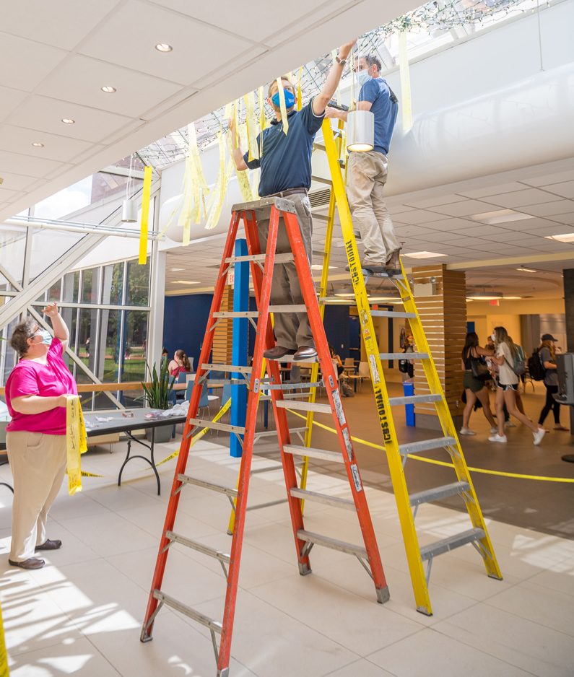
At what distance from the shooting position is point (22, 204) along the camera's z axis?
5594 mm

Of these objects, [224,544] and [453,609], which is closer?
[453,609]

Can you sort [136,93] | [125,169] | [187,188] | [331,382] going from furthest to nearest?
[125,169] > [187,188] > [136,93] > [331,382]

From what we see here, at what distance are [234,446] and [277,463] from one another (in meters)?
0.72

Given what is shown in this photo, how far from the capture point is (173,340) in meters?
18.1

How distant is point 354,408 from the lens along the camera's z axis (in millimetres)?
11586

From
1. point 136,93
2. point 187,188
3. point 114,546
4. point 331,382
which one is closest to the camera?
point 331,382

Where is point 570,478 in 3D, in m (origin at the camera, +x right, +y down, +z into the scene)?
(3.18, 1.57, 5.59)

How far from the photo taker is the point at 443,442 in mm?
2959

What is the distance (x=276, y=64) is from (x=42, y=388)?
249 cm

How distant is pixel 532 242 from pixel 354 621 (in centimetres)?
673

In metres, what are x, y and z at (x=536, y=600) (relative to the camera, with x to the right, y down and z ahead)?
(1.43, 1.50, 2.85)

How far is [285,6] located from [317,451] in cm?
211

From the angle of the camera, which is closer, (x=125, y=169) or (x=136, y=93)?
(x=136, y=93)

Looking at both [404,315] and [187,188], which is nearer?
[404,315]

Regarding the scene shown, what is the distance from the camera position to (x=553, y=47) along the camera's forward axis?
151 inches

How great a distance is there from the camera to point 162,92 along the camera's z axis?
302cm

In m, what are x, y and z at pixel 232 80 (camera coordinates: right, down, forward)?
(-0.31, -1.49, 2.87)

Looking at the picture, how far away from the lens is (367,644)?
238cm

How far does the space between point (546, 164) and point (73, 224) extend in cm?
663

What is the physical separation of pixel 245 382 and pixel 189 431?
1.20ft

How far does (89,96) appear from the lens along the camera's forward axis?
3.07 metres

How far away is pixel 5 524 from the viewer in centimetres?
403
